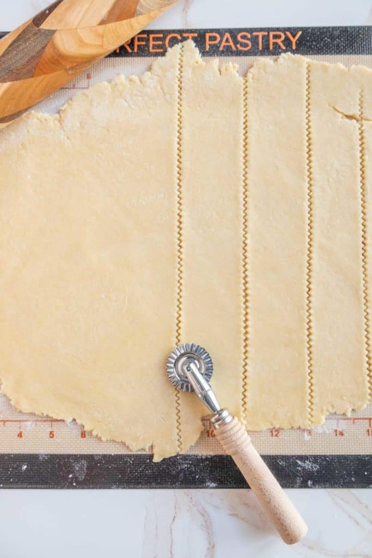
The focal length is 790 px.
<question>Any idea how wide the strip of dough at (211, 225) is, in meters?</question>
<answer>0.045 m</answer>
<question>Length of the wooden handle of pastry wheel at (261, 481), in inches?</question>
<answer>4.1 in</answer>
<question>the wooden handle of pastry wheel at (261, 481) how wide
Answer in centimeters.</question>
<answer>1.9 cm</answer>
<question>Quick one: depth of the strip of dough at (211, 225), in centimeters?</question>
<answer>64.4 cm</answer>
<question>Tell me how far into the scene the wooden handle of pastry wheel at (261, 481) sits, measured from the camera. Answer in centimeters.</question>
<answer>59.3 cm</answer>
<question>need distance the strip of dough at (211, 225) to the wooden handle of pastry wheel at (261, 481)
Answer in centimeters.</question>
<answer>20.5 cm</answer>
